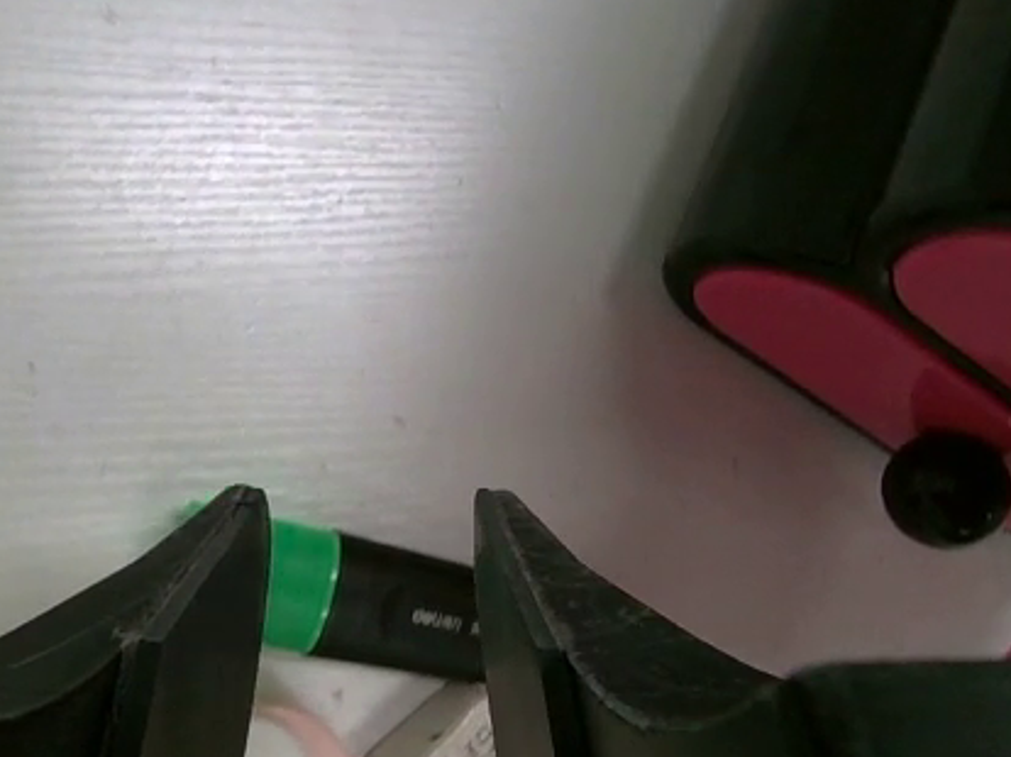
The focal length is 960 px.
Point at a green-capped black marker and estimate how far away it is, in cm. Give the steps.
Position in the image: (365, 601)
Edges: (367, 662), (386, 546)
Span in pixels = sqrt((386 - 367)^2 + (662 - 546)^2) = 118 px
True span: about 2.5 cm
Distance from the camera = focal length * true span / span in pixels = 960 * 2.5 / 118 = 20.3 cm
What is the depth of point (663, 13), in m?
0.251
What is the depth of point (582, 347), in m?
0.242
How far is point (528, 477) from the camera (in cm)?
23.7
